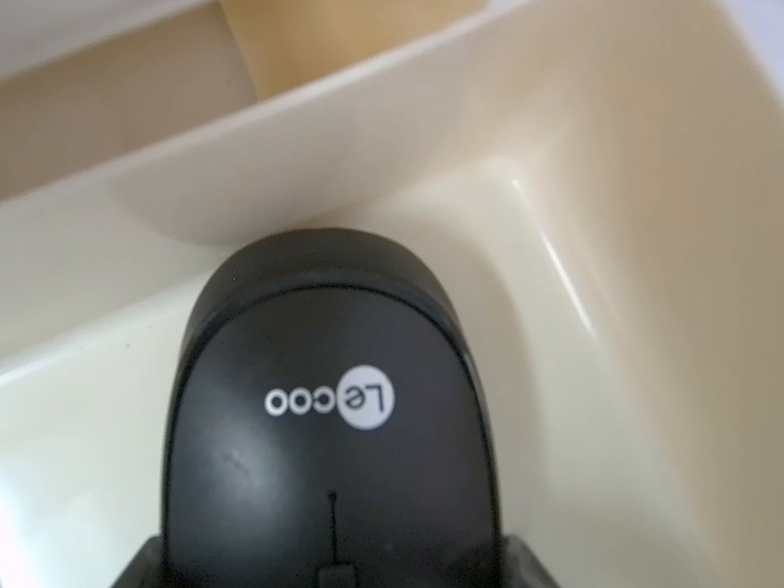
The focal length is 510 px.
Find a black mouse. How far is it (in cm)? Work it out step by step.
Position in the image: (330, 532)
Edges: (164, 493), (496, 493)
Size in pixels = 496 − 164 = 332 px
True size ≈ 5.0 cm
Distance = focal length × true size ÷ size in pixels = 510 × 5.0 ÷ 332 = 7.7 cm
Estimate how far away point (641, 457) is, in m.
0.113
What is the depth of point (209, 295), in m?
0.087
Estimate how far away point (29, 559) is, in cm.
10.5
